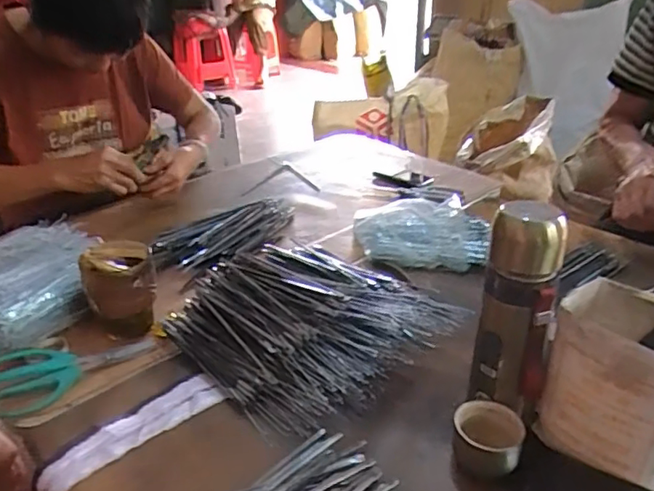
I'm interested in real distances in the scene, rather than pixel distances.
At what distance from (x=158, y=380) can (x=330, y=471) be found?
254 mm

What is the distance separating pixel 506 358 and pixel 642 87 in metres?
0.740

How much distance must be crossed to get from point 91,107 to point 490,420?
0.915 m

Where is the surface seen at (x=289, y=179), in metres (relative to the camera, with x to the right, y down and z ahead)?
(-0.080, -0.143, 1.229)

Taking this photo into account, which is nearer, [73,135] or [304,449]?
[304,449]

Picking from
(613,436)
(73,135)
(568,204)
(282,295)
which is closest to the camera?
(613,436)

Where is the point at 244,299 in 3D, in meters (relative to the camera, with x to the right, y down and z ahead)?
(-0.100, 0.065, 0.692)

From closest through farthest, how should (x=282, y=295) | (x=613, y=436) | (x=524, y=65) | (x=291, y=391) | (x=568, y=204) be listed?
(x=613, y=436) → (x=291, y=391) → (x=282, y=295) → (x=568, y=204) → (x=524, y=65)

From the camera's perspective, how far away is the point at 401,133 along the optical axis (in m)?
1.820

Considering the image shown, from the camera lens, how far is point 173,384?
653 millimetres

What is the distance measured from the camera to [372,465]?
539 mm

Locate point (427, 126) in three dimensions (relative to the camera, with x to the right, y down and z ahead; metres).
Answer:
(0.325, -0.384, 1.847)

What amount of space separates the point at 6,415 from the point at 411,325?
0.463 metres

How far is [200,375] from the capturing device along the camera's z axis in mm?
663

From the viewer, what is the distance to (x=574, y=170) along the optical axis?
5.081 ft

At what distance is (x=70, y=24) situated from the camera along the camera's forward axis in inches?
36.42

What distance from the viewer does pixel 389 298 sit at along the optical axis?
67.5cm

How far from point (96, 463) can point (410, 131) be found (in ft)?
4.867

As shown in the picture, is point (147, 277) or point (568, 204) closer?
point (147, 277)

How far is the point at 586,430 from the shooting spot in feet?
1.740

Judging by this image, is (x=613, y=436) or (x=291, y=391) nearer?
(x=613, y=436)

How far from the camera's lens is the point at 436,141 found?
1908 millimetres

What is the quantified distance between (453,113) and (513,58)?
350 millimetres
